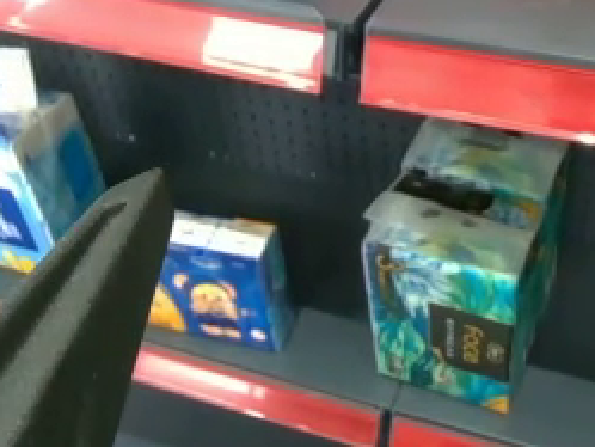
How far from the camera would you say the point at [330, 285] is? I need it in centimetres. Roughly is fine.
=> Approximately 80 cm
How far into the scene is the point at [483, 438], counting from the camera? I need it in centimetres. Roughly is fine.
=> Approximately 67 cm
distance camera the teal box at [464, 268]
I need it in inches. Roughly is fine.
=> Approximately 23 in
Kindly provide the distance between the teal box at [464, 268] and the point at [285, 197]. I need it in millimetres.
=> Approximately 337 mm
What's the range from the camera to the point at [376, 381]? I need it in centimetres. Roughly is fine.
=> Approximately 72 cm
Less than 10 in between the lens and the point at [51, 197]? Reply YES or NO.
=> NO
